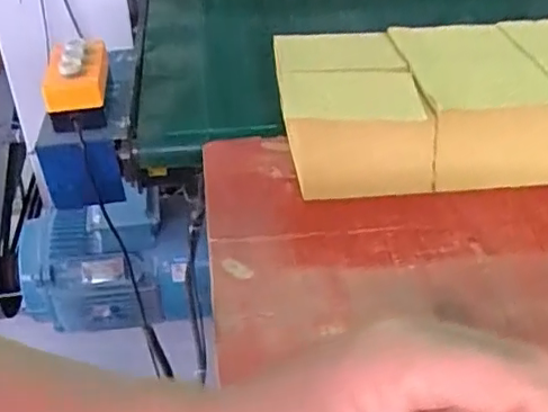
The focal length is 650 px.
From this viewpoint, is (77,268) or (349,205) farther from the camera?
(77,268)

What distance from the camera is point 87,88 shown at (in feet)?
2.813

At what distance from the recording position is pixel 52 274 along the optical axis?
1.443 metres

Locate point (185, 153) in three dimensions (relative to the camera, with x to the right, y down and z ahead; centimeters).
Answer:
(-12.5, -7.4, 92.2)

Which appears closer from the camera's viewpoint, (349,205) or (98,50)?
(349,205)

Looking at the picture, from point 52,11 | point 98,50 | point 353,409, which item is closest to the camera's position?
point 353,409

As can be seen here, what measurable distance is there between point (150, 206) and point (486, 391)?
1173 millimetres

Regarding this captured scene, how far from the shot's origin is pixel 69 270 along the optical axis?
1.466 metres

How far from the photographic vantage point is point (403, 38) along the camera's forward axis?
934mm

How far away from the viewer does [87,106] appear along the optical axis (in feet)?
2.848

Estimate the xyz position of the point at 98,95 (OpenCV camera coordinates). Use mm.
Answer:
(-230, -145, 861)

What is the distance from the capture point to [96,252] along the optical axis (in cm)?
142.2

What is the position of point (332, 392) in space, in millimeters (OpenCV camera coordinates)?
(20, 62, 218)

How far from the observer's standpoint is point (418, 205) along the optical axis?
2.602ft

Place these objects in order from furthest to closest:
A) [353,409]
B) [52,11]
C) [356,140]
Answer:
[52,11] → [356,140] → [353,409]

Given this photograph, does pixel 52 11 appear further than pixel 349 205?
Yes

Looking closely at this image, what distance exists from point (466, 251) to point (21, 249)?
1.143m

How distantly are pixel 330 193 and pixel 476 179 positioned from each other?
7.29 inches

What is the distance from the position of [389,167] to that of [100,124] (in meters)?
0.387

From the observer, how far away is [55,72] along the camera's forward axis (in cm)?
87.0

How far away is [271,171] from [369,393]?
662 millimetres

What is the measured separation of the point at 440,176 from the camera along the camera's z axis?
792mm

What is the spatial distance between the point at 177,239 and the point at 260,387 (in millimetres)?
1146
